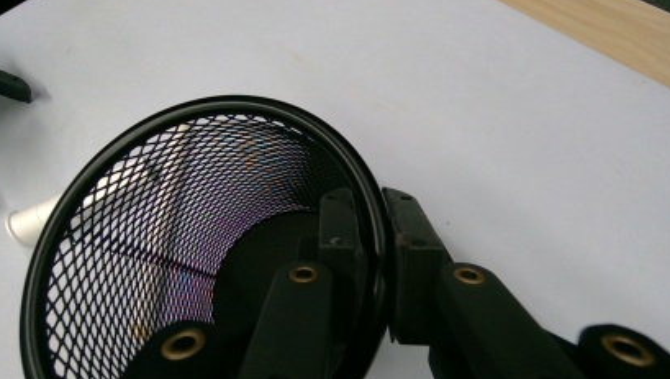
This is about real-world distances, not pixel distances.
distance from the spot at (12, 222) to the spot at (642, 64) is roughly 455mm
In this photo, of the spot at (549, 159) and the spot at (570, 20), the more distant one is the spot at (570, 20).
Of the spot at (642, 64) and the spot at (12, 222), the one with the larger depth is the spot at (642, 64).
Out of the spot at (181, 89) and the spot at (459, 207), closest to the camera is the spot at (459, 207).
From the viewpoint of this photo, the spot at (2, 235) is 242mm away.
